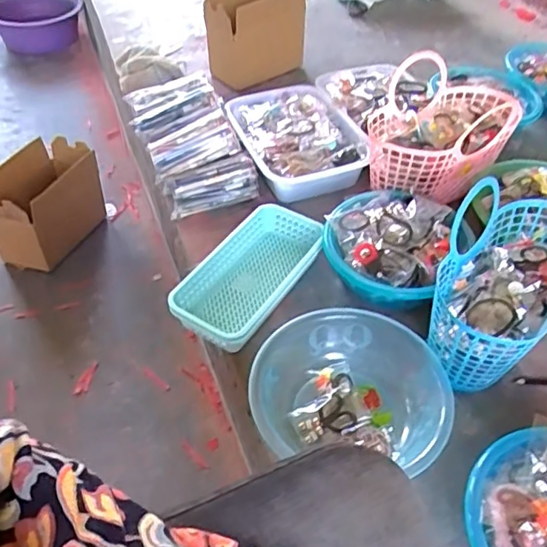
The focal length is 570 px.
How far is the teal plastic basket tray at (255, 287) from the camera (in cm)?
86.7
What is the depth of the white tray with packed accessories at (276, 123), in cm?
106.8
